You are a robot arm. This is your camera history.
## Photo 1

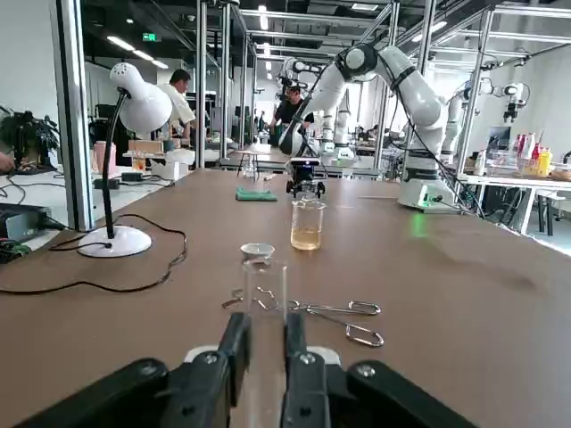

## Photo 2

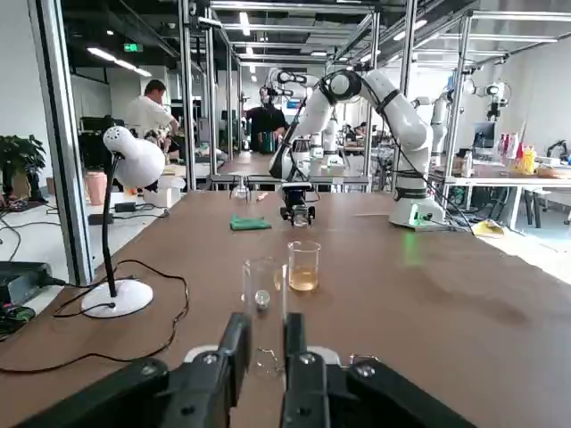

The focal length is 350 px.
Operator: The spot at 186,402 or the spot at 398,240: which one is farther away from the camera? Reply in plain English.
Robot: Looks like the spot at 398,240.
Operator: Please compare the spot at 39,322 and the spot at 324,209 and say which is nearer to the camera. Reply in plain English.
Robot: The spot at 39,322 is closer.
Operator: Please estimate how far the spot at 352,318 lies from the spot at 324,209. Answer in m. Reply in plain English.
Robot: About 0.910 m apart.
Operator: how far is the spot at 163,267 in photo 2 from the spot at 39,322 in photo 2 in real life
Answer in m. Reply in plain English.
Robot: Estimated: 0.310 m.
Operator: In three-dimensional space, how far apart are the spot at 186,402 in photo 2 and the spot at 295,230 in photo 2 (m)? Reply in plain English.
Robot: roughly 1.171 m
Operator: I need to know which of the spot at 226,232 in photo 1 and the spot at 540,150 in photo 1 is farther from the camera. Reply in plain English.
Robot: My answer is the spot at 540,150 in photo 1.
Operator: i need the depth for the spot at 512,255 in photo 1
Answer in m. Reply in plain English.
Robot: About 0.828 m from the camera.
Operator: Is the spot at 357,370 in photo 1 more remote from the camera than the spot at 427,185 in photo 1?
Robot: No
